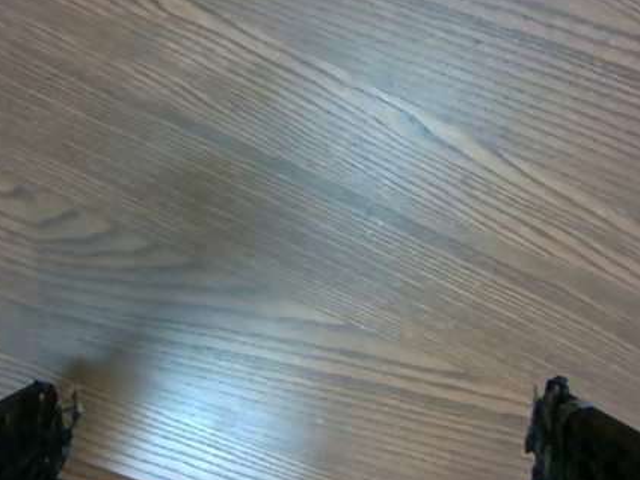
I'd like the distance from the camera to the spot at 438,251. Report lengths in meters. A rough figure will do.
Estimated at 0.37 meters.
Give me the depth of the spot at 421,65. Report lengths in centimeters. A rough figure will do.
About 34 centimeters from the camera.
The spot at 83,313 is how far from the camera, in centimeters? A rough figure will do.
Looks like 35 centimeters.
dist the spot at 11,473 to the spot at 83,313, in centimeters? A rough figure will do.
About 30 centimeters, straight-line.
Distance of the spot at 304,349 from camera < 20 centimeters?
no
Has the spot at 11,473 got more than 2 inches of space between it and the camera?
yes
